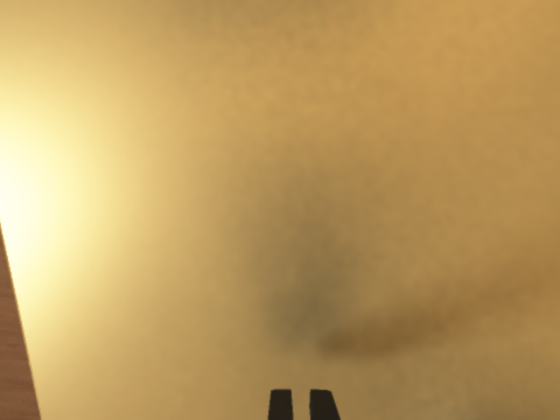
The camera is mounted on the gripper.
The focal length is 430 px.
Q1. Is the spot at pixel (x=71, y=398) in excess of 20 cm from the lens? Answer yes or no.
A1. no

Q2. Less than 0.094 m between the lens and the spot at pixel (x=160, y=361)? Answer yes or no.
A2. no

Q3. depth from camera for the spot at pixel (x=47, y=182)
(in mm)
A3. ~98 mm

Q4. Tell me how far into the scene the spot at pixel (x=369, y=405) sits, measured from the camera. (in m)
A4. ~0.131 m

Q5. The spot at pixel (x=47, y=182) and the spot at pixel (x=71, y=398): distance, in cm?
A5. ~7.5 cm

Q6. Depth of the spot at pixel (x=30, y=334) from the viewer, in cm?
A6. ~11.9 cm

